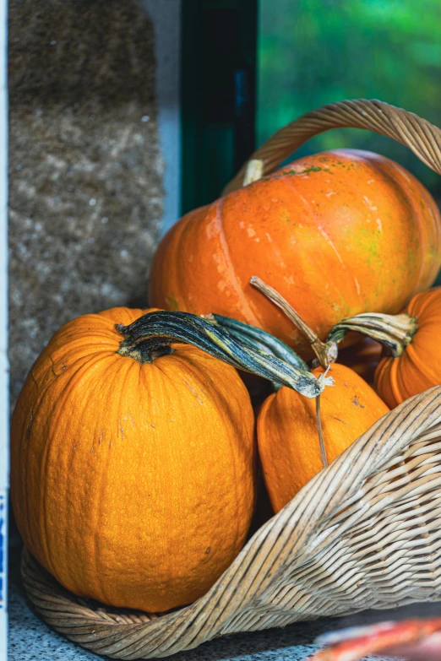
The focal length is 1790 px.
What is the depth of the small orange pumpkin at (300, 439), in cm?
145.0
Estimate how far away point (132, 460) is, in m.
1.428
